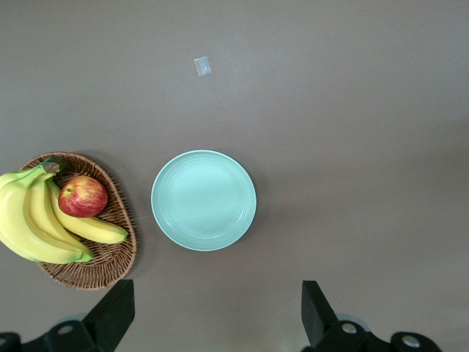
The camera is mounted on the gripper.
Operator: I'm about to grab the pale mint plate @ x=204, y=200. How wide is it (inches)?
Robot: Best guess: 7.8 inches.
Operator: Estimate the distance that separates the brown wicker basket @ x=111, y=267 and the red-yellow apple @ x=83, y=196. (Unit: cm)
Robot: I get 17.3 centimetres.
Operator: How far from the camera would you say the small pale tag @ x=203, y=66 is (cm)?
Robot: Around 50.9 centimetres.
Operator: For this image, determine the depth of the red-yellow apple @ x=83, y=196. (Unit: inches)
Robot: Maybe 18.9 inches.
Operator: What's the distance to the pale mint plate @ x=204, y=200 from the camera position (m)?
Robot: I'd say 0.555 metres.
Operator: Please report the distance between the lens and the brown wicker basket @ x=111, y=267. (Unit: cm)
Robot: Roughly 56.9 centimetres.
